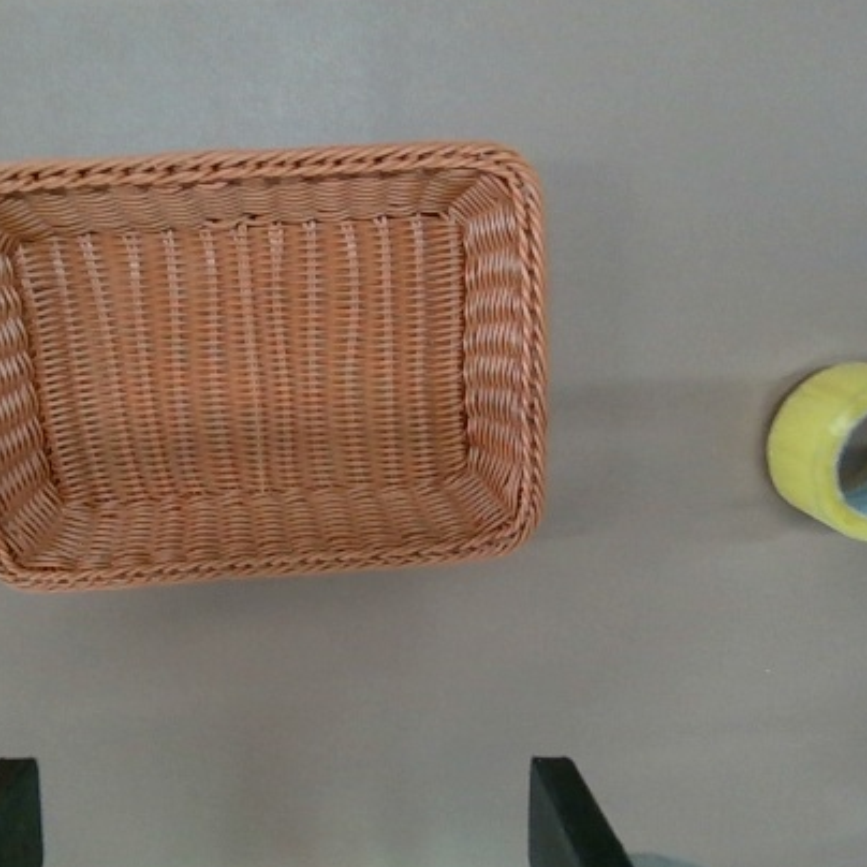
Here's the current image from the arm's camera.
(1) What's the hand-relative offset to the brown basket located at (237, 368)? I need it in inches. Answer in JSON. Use signs: + is left and up and forward.
Solution: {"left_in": 2.2, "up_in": 3.5, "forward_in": 14.8}
